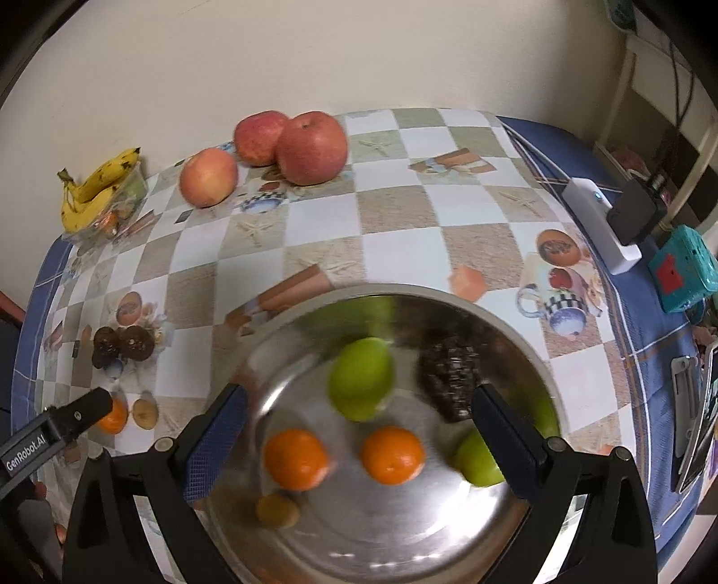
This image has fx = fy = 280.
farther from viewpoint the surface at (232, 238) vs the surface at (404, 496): the surface at (232, 238)
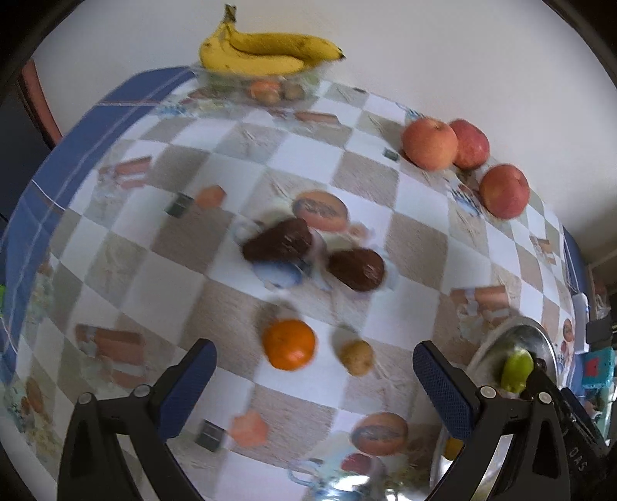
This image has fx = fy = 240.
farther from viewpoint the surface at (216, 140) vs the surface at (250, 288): the surface at (216, 140)
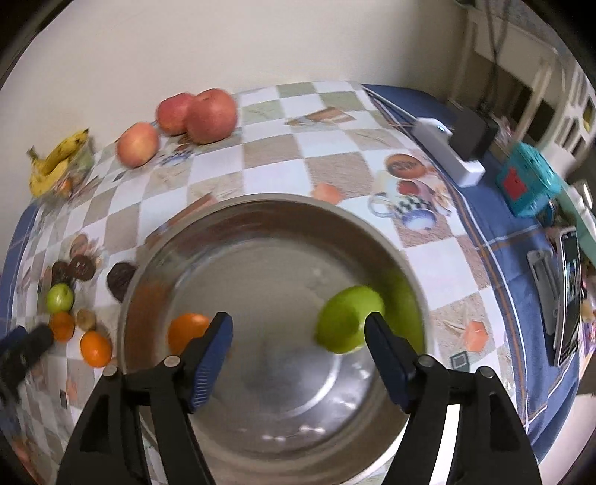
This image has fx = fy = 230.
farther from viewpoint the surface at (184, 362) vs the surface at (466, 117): the surface at (466, 117)
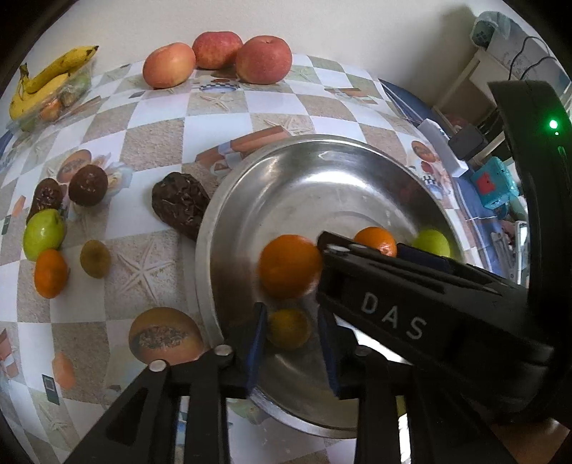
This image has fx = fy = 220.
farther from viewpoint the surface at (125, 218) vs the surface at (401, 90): the surface at (401, 90)
